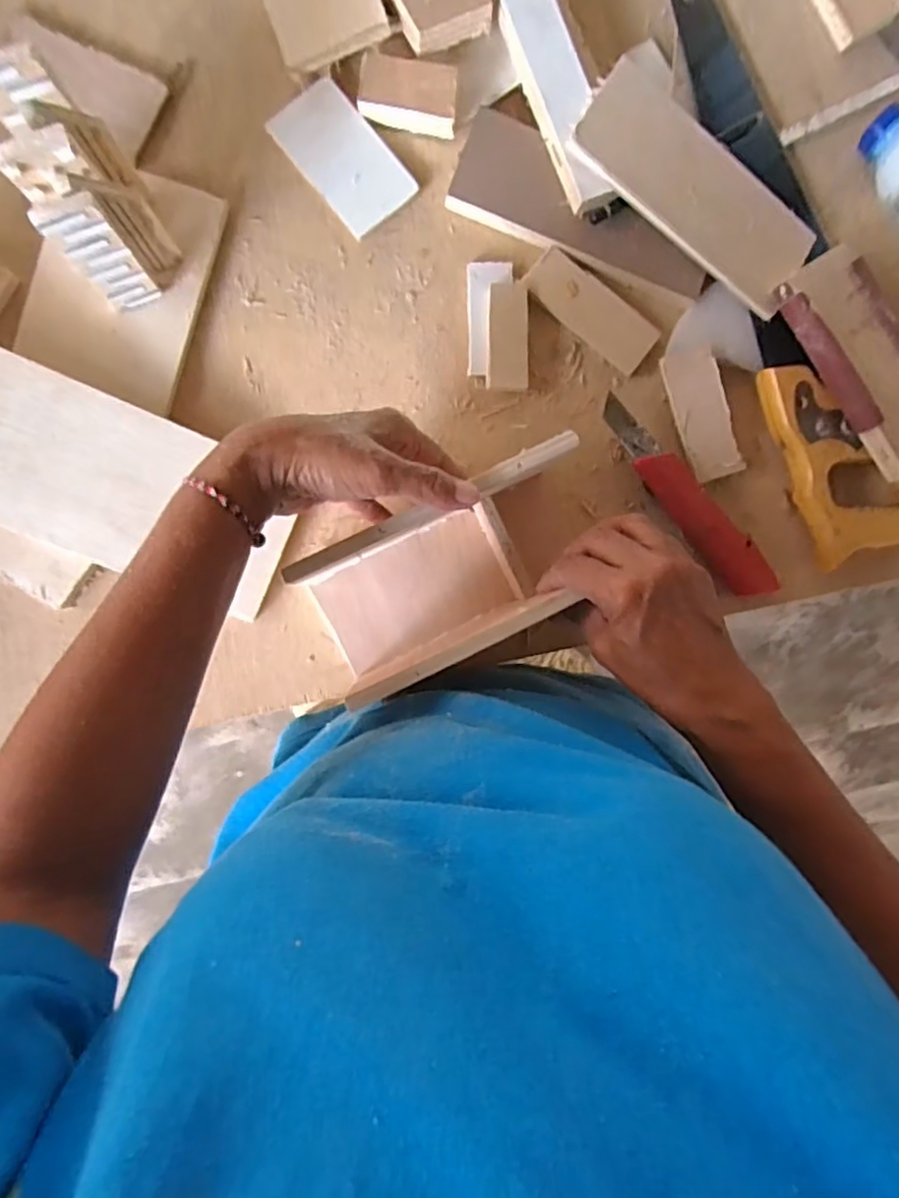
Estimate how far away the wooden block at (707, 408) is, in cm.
42.3
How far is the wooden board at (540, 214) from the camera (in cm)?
40.7
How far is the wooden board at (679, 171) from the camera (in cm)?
40.0
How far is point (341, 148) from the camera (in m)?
0.402
